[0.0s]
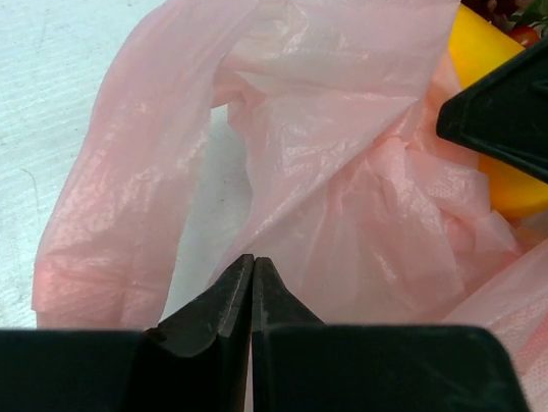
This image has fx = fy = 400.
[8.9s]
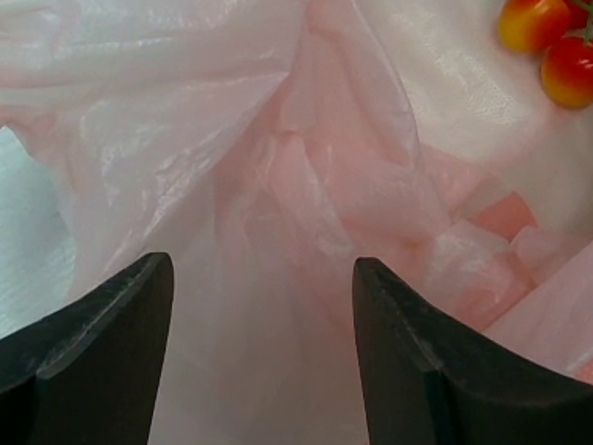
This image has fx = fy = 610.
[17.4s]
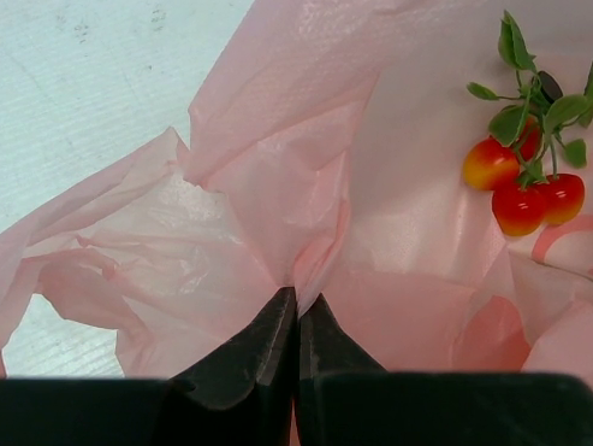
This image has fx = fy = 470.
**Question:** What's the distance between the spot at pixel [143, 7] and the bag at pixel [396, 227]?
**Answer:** 16.9 cm

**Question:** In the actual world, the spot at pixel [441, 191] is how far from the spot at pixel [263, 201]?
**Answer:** 11.8 cm

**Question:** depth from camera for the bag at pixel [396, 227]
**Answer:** 23.3 cm

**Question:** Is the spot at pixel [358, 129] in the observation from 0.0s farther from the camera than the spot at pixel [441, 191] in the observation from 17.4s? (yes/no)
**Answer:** No

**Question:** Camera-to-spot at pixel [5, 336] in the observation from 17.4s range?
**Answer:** 19.5 cm

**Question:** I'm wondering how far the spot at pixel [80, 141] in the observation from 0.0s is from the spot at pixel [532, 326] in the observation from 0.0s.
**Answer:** 19.7 cm

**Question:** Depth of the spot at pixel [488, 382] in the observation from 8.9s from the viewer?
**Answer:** 7.3 cm

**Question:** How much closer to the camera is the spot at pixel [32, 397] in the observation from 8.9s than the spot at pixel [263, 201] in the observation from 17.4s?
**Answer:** 8.6 cm

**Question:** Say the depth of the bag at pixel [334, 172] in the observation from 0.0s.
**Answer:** 15.2 cm

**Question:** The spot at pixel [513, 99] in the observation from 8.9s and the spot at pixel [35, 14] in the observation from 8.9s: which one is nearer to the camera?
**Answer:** The spot at pixel [35, 14] in the observation from 8.9s

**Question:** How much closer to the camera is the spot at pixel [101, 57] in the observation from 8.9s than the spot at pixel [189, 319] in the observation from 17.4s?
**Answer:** 4.8 cm

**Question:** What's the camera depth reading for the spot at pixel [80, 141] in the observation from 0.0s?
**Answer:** 17.6 cm

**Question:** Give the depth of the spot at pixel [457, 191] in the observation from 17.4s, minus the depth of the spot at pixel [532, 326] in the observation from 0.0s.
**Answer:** 9.5 cm

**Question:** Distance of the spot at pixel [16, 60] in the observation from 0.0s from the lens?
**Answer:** 18.0 cm

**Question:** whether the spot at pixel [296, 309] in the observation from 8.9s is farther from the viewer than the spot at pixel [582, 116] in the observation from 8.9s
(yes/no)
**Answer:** No

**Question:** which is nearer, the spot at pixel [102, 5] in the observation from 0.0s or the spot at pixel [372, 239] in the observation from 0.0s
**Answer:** The spot at pixel [372, 239] in the observation from 0.0s

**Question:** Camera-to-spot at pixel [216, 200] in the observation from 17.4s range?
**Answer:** 19.5 cm

